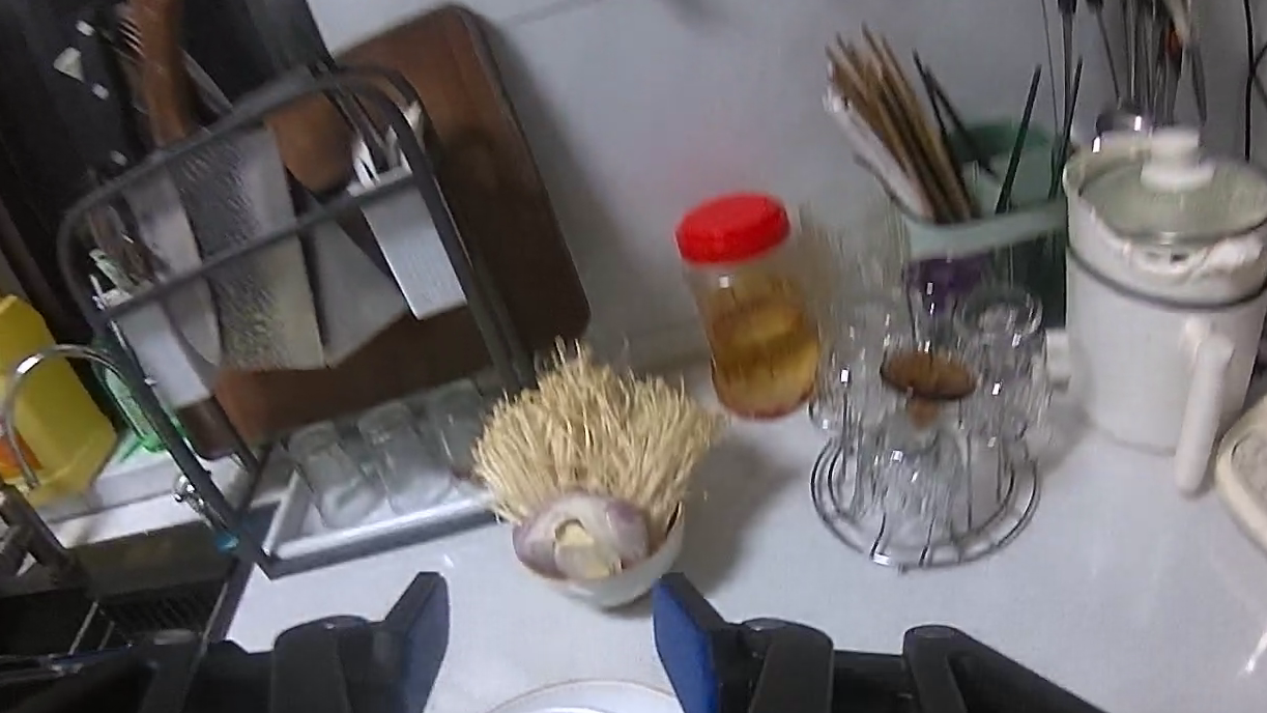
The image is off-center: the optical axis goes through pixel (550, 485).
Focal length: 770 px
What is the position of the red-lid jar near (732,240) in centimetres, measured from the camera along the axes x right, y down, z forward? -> (14.1, -12.6, 56.4)
